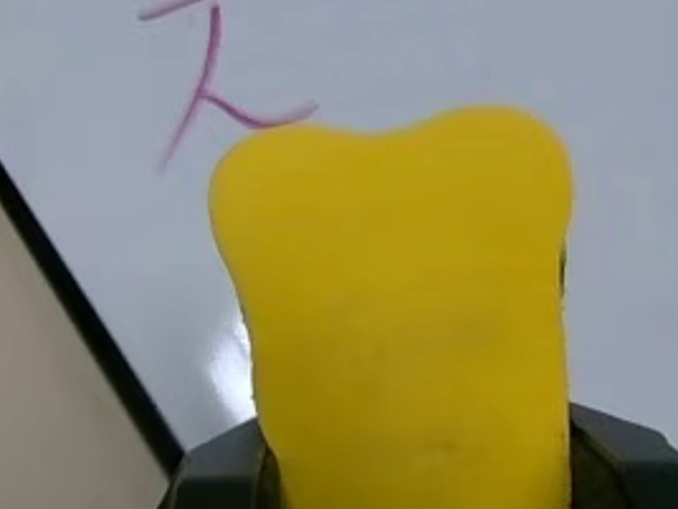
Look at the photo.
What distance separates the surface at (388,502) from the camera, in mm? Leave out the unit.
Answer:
84
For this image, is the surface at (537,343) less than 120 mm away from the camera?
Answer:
Yes
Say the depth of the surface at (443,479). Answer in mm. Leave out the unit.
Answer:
84
